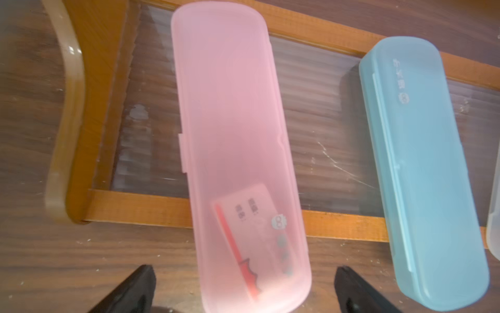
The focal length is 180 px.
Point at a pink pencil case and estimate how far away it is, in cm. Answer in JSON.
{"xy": [254, 268], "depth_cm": 11.4}
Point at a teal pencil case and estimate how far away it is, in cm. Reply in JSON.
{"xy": [429, 211], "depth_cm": 14.5}
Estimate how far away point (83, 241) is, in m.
0.136
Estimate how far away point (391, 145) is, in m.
0.151
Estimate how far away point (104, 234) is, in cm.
13.9
